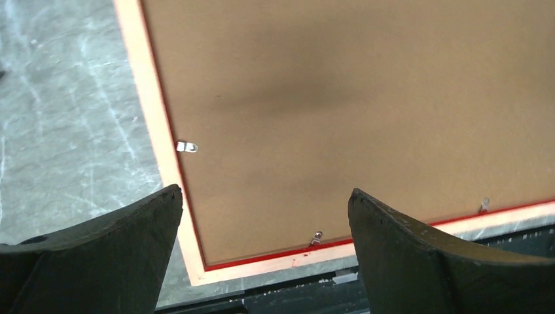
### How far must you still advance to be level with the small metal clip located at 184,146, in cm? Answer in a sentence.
Only counting the approach direction, the small metal clip located at 184,146 is forward of the fingertip plane by 8.1 centimeters.

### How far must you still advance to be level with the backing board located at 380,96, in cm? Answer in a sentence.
Only counting the approach direction, the backing board located at 380,96 is forward of the fingertip plane by 12.8 centimeters.

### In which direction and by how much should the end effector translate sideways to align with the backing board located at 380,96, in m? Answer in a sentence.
To be in line with the backing board located at 380,96, the fingertips should slide 0.100 meters right.

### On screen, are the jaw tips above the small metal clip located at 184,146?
No.

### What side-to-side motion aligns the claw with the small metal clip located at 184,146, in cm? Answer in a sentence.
To line the gripper up with the small metal clip located at 184,146, it needs to move 7.5 centimeters left.

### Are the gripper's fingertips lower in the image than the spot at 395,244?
No.

